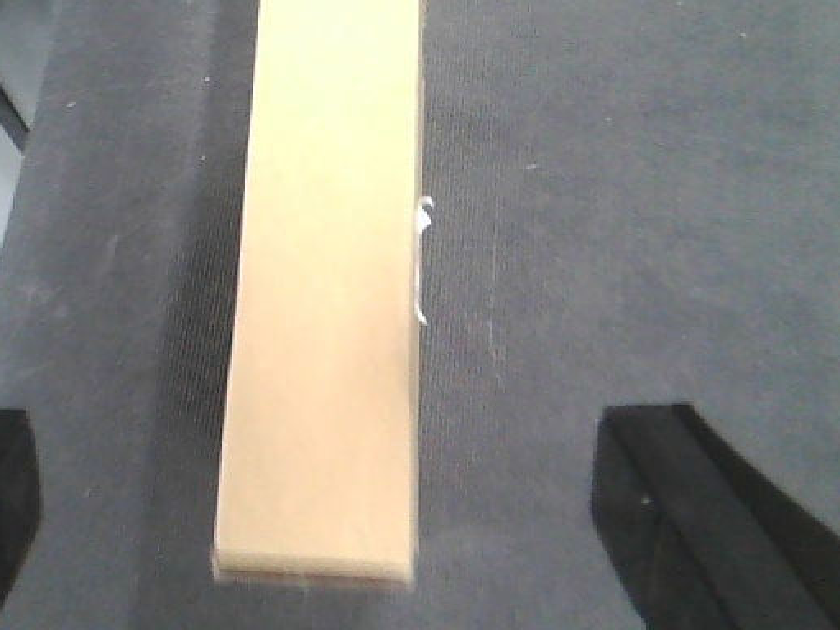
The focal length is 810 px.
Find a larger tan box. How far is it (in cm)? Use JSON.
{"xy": [319, 430], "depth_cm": 20.0}
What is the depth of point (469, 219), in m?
0.380
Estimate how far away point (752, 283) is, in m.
0.363
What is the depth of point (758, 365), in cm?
35.4
